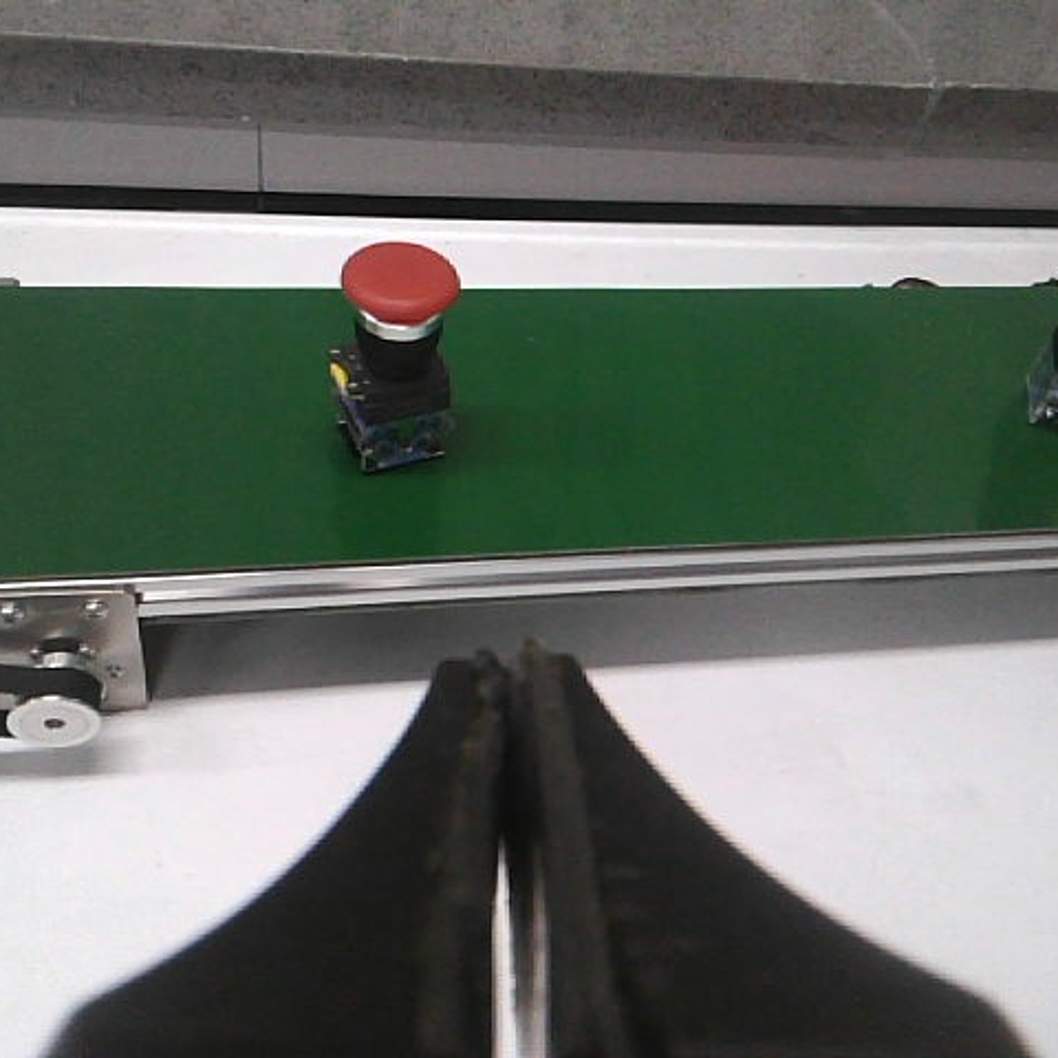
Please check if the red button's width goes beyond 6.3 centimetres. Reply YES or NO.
NO
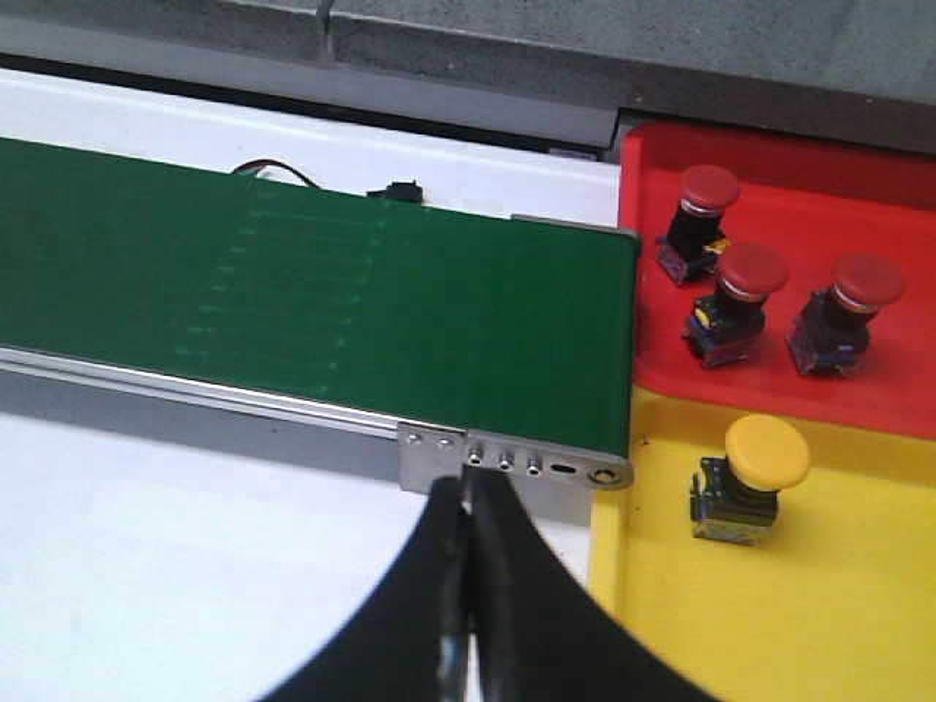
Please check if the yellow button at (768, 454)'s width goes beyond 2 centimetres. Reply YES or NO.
YES
